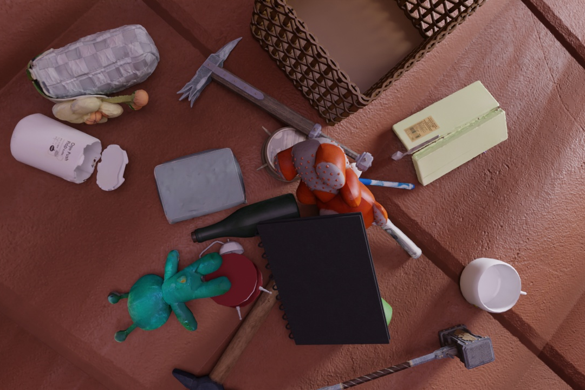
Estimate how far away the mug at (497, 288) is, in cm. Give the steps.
Edge pixels: (461, 292), (526, 292)
Physical span across the line of sight: about 11.8 cm
Span in pixels = 526 - 461 = 65 px
Focal length: about 500 px
Distance = focal length * physical span / span in pixels = 500 * 11.8 / 65 = 90.8 cm
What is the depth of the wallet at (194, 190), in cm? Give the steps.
Edge pixels: (158, 194), (241, 172)
Physical span across the line of sight: about 13.8 cm
Span in pixels = sqrt((241 - 158)^2 + (194 - 172)^2) = 86 px
Distance = focal length * physical span / span in pixels = 500 * 13.8 / 86 = 80.2 cm
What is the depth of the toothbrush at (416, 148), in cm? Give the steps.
Edge pixels: (391, 158), (439, 137)
Physical span across the line of sight: about 8.6 cm
Span in pixels = sqrt((439 - 391)^2 + (158 - 137)^2) = 52 px
Distance = focal length * physical span / span in pixels = 500 * 8.6 / 52 = 82.7 cm
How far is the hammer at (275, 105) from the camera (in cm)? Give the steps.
Edge pixels: (178, 90), (372, 163)
Physical span across the line of sight: about 33.2 cm
Span in pixels = sqrt((372 - 178)^2 + (163 - 90)^2) = 207 px
Distance = focal length * physical span / span in pixels = 500 * 33.2 / 207 = 80.2 cm
